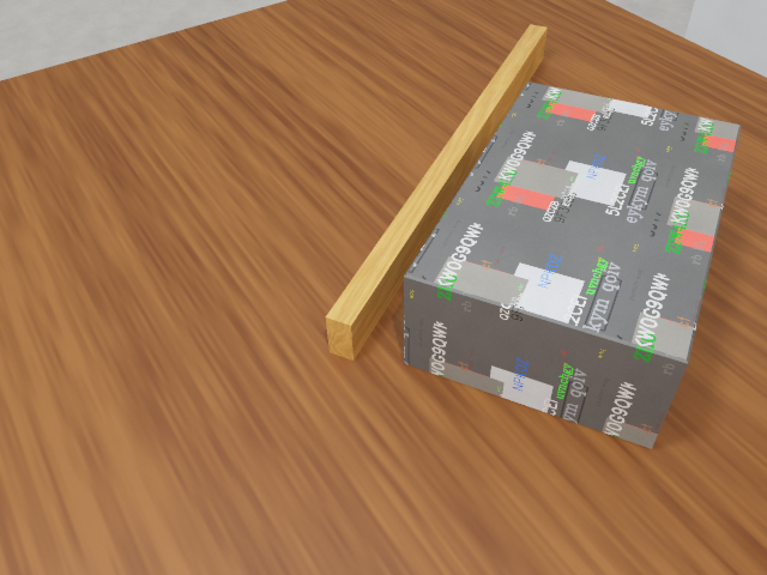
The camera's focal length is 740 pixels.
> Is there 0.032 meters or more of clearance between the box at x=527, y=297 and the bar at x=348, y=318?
nope
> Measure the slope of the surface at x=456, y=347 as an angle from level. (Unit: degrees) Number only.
90
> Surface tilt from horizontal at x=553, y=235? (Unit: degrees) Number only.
0
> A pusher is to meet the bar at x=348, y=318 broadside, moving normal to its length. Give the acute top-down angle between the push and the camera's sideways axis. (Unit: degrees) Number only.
26
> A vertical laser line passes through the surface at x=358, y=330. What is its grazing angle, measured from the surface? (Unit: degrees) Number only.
0
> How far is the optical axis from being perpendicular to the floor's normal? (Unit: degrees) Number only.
45
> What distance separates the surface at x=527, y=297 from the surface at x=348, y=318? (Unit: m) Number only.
0.068
